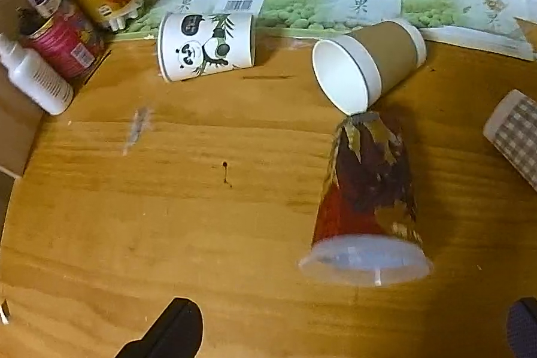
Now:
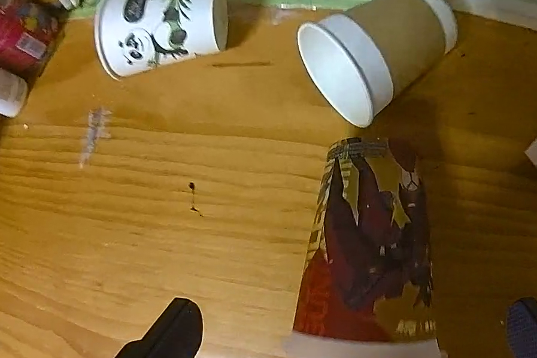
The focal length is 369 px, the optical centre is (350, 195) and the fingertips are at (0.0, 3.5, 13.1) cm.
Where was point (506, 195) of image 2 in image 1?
[471, 168]
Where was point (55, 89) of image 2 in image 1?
[101, 93]
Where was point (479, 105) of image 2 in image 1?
[446, 104]
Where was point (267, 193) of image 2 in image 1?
[284, 167]
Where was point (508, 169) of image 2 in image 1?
[472, 150]
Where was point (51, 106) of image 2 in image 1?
[97, 106]
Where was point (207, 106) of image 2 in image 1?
[237, 106]
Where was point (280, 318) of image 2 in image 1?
[293, 265]
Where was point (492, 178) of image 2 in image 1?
[459, 156]
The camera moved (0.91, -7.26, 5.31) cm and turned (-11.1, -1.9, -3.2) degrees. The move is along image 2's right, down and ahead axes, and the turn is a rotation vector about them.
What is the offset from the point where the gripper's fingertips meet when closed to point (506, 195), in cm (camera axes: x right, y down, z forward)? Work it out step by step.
Match in image 1: (471, 168)
Lens distortion: small
Without the rotation = (471, 168) rotated by (11.1, 1.9, 3.2) degrees = (492, 101)
Disparity in y = 101 - 195 = -94 px
Pixels from centre = 101 - 195 = -94 px
Depth = (focal length * move down - pixels from centre * move ahead) / disparity = (369 * (-7.26) - (-94) * 5.31) / (-94) = (-2678.94 - (-499.14)) / (-94) = -2179.8 / (-94) = 23.2 cm
Right of the camera ≈ 10.5 cm
Down from the camera ≈ 0.0 cm
Offset = (right, down, depth) - fingertips = (10.5, 0.0, 23.2) - (0.0, 3.5, 13.1) = (10.5, -3.5, 10.1) cm
Between the fingers? no
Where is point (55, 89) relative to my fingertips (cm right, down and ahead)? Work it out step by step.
Match in image 1: (101, 93)
Lens distortion: noticeable, but triangulation still works here
Without the rotation = (101, 93) rotated by (11.1, 1.9, 3.2) degrees = (108, -1)
Disparity in y = -1 - 89 = -90 px
Pixels from centre = -1 - 195 = -196 px
Depth = (focal length * move down - pixels from centre * move ahead) / disparity = (369 * (-7.26) - (-196) * 5.31) / (-90) = (-2678.94 - (-1040.76)) / (-90) = -1638.18 / (-90) = 18.2 cm
Right of the camera ≈ -20.0 cm
Down from the camera ≈ -7.2 cm
Offset = (right, down, depth) - fingertips = (-20.0, -7.2, 18.2) - (0.0, 3.5, 13.1) = (-20.0, -10.7, 5.1) cm
Between the fingers? no
